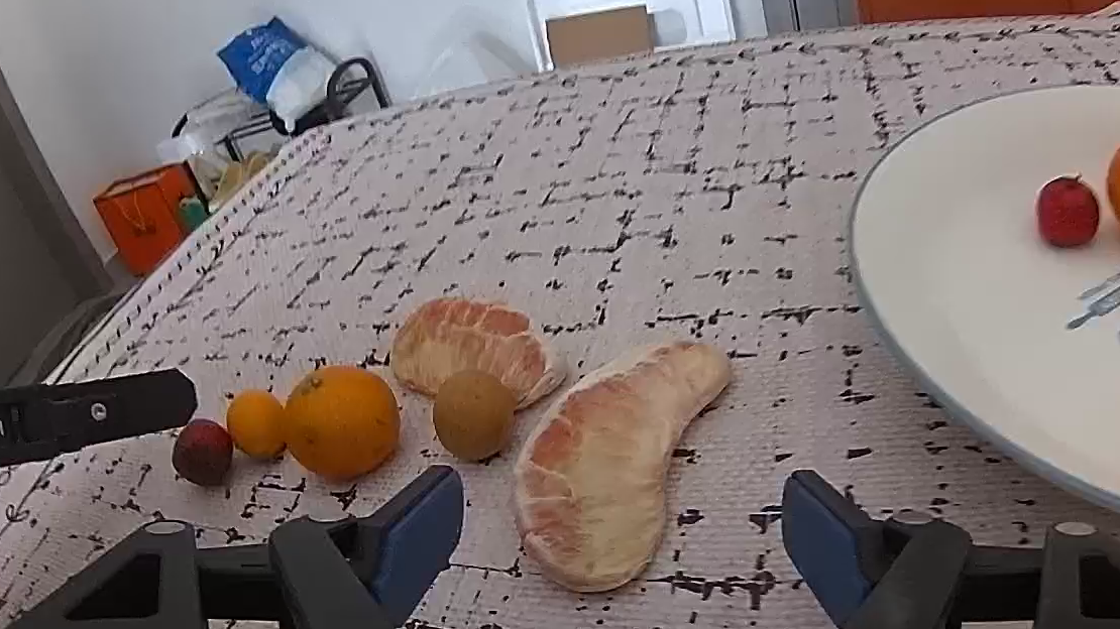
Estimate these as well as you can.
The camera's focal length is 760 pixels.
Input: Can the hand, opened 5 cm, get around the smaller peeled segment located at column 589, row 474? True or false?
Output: True.
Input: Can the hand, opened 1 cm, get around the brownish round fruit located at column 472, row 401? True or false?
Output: False.
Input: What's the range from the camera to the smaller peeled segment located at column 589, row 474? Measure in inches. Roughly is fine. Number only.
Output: 7
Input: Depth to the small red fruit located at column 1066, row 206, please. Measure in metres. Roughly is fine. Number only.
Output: 0.21
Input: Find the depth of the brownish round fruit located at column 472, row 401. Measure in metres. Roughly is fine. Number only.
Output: 0.22
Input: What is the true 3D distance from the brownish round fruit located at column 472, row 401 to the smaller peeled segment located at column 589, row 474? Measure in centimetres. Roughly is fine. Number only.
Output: 5
